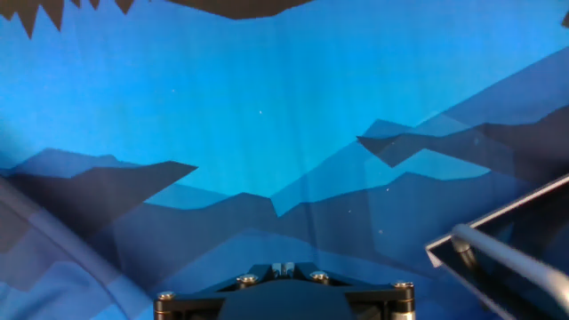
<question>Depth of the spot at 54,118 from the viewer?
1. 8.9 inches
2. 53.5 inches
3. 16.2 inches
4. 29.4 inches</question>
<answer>3. 16.2 inches</answer>
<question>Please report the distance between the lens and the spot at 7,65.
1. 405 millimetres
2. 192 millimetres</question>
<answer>1. 405 millimetres</answer>
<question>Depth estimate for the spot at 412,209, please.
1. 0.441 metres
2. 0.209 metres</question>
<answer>1. 0.441 metres</answer>
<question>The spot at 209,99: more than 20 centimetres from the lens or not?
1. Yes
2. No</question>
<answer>1. Yes</answer>
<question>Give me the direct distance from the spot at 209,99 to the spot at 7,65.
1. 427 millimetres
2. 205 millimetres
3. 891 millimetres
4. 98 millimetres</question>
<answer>2. 205 millimetres</answer>
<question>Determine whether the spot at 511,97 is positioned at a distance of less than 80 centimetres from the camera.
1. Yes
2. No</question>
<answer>1. Yes</answer>
